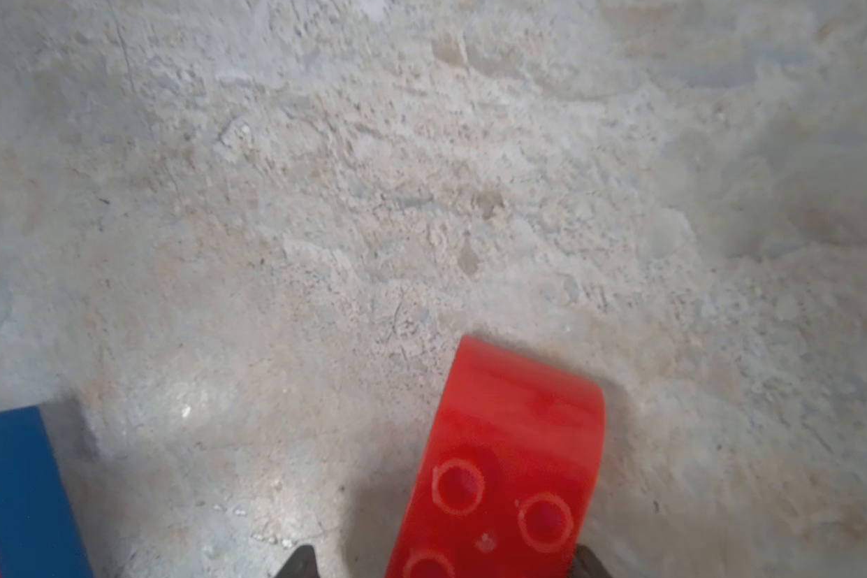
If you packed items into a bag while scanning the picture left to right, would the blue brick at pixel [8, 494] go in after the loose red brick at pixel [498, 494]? No.
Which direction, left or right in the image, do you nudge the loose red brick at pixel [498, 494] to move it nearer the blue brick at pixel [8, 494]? Left.
